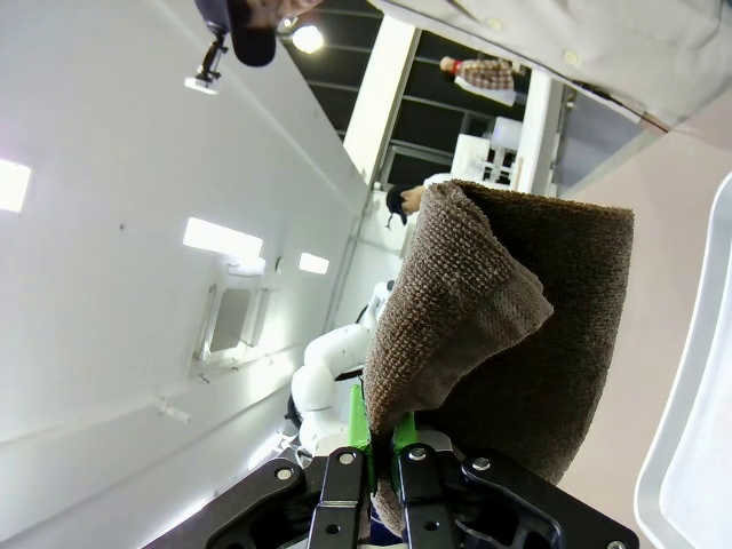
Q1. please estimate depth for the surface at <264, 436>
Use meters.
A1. 4.277 meters.

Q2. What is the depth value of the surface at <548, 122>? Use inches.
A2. 63.8 inches.

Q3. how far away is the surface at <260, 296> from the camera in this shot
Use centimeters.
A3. 345.9 centimeters.

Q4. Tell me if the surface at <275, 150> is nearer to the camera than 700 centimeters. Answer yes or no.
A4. Yes.

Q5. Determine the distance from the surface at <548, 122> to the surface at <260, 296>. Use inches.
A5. 103.5 inches.

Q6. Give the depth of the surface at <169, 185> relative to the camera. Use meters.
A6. 2.052 meters.

